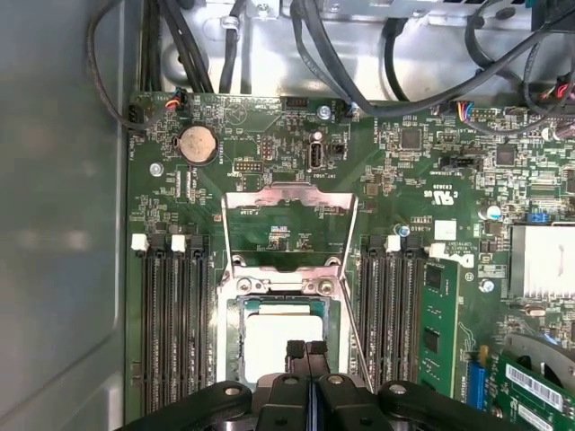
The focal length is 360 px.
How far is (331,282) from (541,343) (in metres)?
0.10

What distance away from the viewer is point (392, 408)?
0.339 feet

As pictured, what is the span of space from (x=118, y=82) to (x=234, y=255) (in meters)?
0.11

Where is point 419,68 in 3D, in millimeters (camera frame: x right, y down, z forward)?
(84, -94, 221)

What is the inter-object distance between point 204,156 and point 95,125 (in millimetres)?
55

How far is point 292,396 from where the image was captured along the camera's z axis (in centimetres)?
10.3

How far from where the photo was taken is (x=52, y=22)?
5.26 inches

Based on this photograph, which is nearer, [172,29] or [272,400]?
[272,400]

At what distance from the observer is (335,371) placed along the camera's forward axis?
0.676ft

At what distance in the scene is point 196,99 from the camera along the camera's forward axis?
0.20 m

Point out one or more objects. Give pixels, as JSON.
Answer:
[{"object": "cpu cover", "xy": [289, 194]}]

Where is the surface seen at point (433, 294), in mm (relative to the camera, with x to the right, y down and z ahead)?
(80, 40, 192)

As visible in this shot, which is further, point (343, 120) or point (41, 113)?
point (343, 120)

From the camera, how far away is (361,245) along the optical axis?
0.679 feet

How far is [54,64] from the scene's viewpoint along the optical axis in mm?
135

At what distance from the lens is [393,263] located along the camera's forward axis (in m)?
0.21

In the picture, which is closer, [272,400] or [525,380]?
[272,400]

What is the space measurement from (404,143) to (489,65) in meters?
0.06
